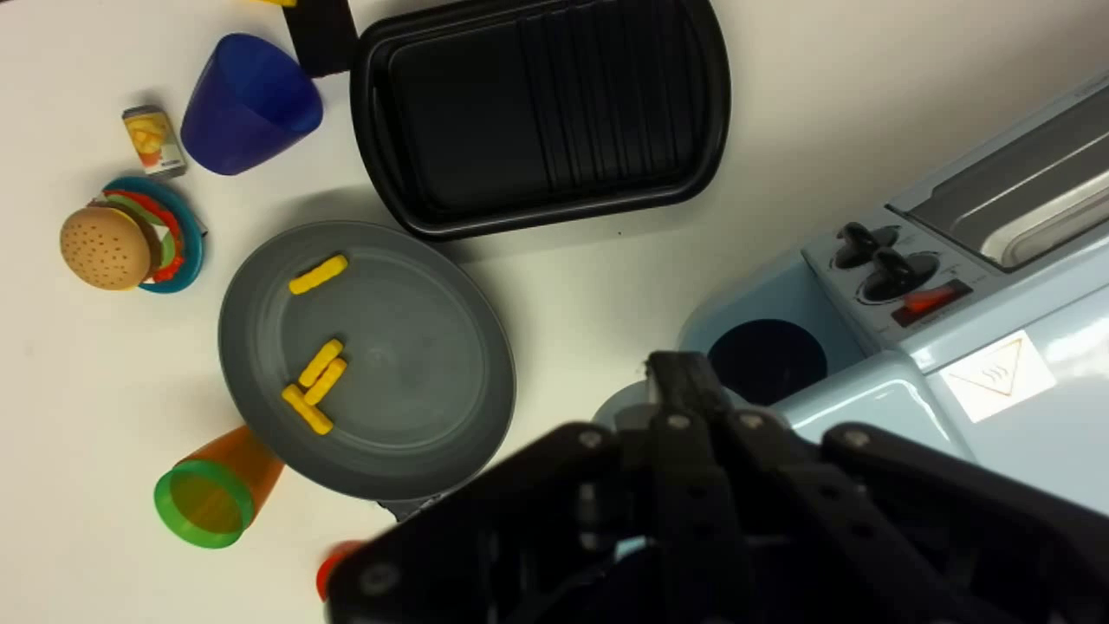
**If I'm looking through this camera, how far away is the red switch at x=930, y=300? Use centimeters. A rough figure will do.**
It's about 30 cm away.

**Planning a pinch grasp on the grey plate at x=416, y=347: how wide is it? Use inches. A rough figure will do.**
10 in wide.

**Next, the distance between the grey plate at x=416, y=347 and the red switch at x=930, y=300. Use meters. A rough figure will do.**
Best guess: 0.39 m.

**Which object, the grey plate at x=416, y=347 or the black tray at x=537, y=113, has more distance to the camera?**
The farther one is the grey plate.

